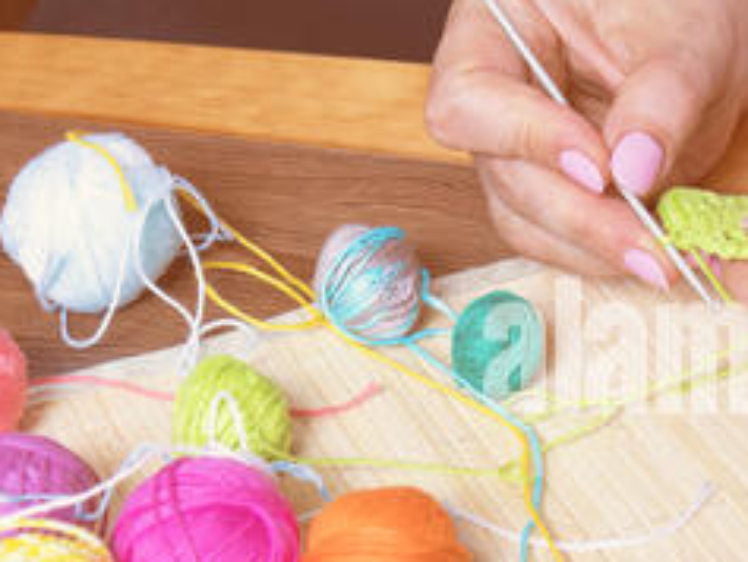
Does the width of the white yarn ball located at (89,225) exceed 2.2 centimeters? Yes.
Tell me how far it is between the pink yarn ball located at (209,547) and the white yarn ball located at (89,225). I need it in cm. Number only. 15.7
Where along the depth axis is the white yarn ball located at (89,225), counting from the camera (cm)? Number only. 67.8
